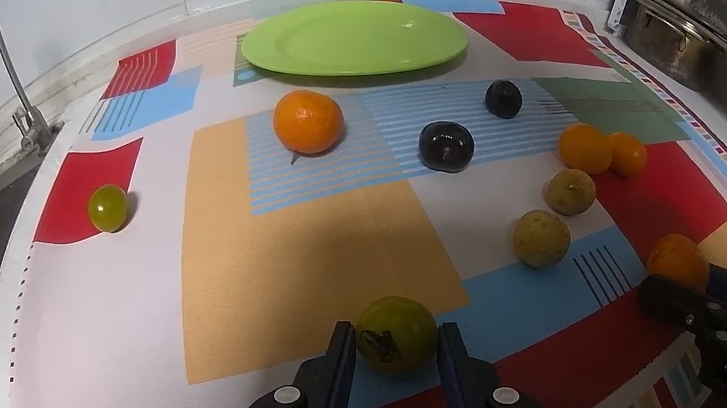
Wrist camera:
Question: open gripper how much for the green tomato at pixel (397, 334), in mm? Answer in JSON.
Answer: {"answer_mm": 28}

Question: Determine the distance from the green tomato at pixel (397, 334) to the small green fruit at pixel (107, 208). [mm] Answer in JSON.
Answer: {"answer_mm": 175}

Question: Tell me the distance between the green plate at pixel (353, 38) and the mandarin at pixel (307, 121). [mm] Answer in JSON.
Answer: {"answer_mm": 187}

